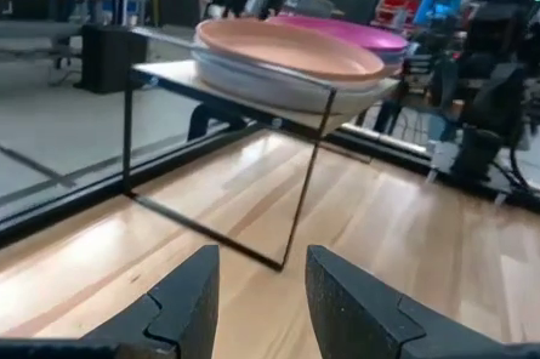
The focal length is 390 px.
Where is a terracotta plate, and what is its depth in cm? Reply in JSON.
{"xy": [295, 47], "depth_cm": 45.0}
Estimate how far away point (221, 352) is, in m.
0.283
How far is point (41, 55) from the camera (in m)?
3.800
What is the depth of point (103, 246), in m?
0.365
